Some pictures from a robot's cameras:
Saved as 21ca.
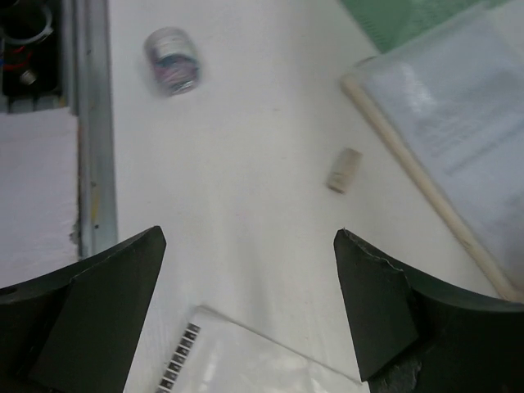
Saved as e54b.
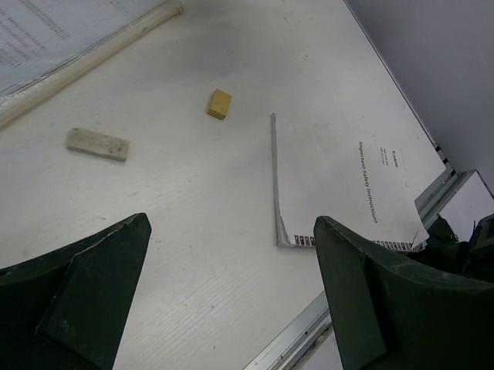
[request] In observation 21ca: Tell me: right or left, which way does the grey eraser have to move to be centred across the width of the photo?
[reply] Left.
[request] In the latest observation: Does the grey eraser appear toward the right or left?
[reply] Left.
